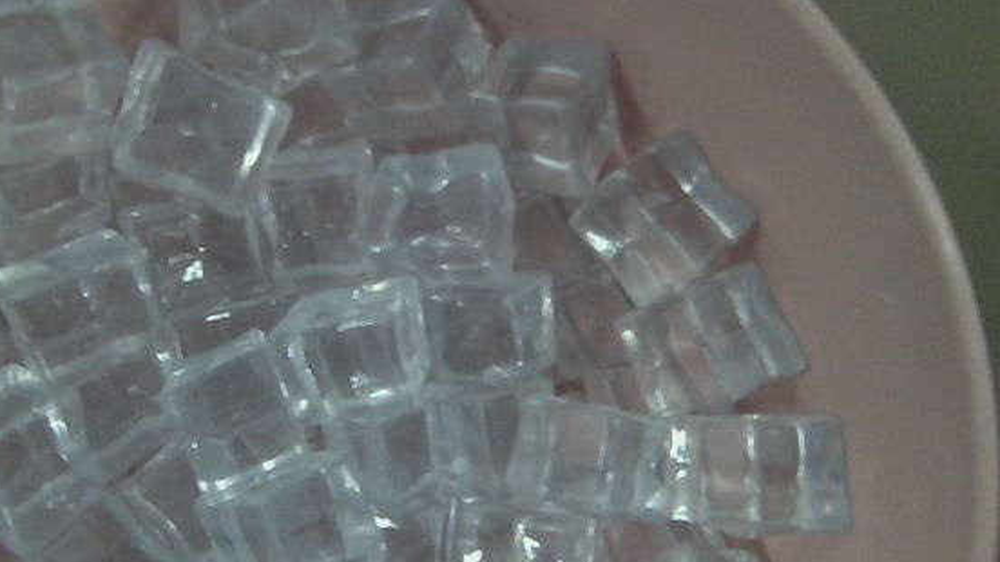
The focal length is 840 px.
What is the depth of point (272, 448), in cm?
16.9
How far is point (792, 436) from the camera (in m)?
0.171
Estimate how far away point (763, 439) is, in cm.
17.2
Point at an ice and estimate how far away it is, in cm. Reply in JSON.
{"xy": [196, 133], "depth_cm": 16.7}
